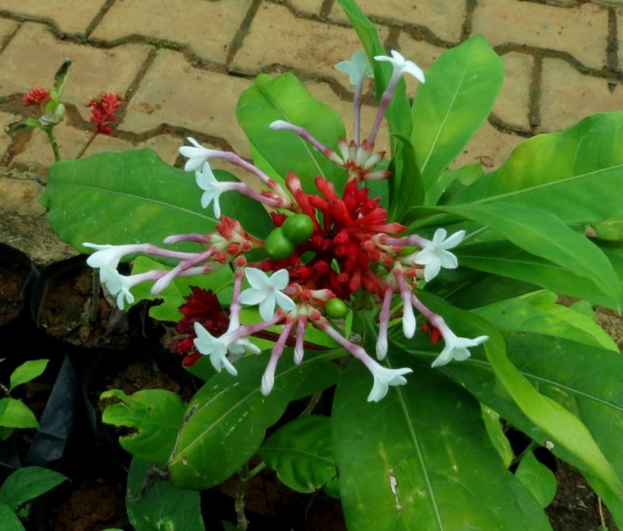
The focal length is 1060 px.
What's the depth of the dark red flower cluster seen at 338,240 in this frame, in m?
Its depth is about 0.365 m.
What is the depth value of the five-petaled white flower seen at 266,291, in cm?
33.9 cm or so.
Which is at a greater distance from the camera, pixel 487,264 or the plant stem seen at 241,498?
The more distant is the plant stem seen at 241,498.
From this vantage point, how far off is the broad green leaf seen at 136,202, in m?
It's 0.417 m away.
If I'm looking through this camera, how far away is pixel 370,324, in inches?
Maybe 16.2 in.
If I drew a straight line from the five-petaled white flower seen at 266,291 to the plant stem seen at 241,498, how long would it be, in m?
roughly 0.167 m
